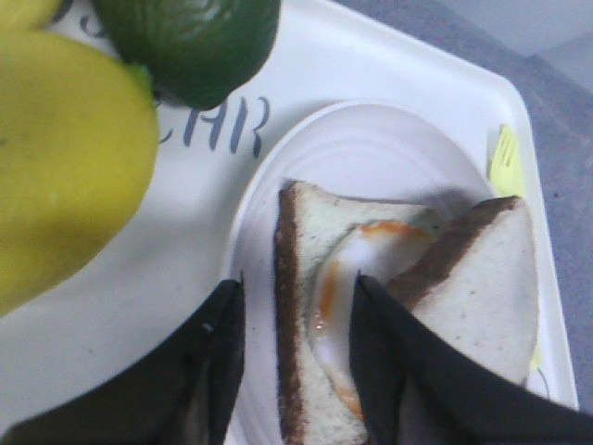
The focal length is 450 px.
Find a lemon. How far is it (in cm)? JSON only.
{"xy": [79, 125], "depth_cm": 10.6}
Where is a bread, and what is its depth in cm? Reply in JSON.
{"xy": [316, 218], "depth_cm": 19.5}
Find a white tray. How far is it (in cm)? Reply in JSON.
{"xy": [70, 338], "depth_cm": 15.1}
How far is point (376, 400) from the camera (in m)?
0.093
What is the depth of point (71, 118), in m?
0.105
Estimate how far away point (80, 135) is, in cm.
10.6
